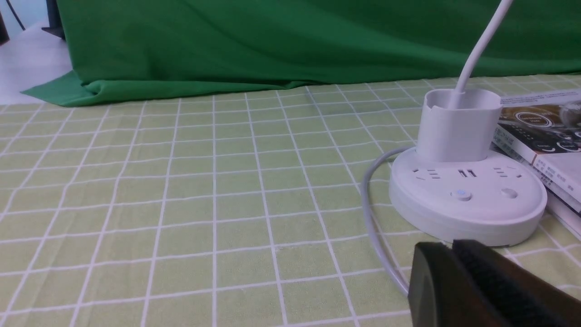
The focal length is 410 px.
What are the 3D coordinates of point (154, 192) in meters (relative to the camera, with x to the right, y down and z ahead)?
(-0.136, 0.023, 0.406)

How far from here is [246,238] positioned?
34.9 cm

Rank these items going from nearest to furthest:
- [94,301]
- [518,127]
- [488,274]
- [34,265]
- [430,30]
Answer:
[488,274] → [94,301] → [34,265] → [518,127] → [430,30]

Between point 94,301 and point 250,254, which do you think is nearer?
point 94,301

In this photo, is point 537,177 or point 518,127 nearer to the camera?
point 537,177

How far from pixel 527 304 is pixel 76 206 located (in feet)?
1.282

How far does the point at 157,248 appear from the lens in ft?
1.113

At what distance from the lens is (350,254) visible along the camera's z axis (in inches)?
13.09

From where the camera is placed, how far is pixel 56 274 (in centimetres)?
31.5

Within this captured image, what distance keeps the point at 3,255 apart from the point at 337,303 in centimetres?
26.9

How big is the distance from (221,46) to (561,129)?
0.444 metres

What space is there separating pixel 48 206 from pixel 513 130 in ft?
1.533

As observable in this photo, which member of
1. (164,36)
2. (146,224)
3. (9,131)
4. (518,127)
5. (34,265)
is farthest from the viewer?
(164,36)

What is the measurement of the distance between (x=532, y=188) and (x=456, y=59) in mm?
349

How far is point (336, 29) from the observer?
1.982 ft

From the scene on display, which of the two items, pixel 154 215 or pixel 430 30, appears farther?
pixel 430 30

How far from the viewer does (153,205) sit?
1.271 feet

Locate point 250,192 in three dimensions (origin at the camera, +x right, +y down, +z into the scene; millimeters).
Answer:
(-41, 24, 405)

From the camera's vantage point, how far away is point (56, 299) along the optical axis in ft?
0.967

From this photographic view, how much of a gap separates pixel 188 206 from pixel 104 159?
0.463 feet

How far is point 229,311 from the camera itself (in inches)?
11.25

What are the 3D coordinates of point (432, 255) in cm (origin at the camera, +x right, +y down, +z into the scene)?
(3.6, 2.2, 10.5)

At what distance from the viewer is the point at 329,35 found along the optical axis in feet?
1.979
